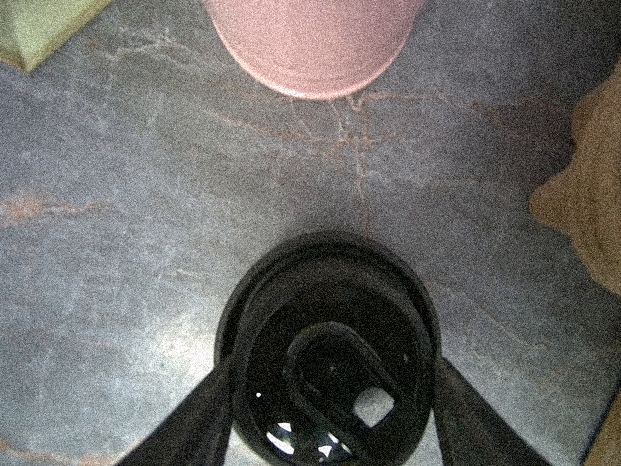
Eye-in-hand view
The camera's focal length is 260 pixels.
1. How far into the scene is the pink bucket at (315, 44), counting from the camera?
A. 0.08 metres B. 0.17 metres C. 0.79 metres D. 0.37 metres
A
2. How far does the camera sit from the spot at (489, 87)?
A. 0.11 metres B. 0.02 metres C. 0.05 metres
A
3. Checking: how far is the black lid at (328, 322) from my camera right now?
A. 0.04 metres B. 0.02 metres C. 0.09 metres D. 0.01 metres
C
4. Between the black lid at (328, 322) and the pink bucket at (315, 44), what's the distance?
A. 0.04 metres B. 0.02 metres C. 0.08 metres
C
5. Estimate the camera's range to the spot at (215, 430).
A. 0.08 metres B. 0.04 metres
A
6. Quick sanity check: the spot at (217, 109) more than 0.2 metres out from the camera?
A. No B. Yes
A
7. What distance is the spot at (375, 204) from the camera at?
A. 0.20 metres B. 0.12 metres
B
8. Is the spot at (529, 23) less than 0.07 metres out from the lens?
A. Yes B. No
B
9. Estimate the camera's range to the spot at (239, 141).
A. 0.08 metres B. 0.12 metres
B
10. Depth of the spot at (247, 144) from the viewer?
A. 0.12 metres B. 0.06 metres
A
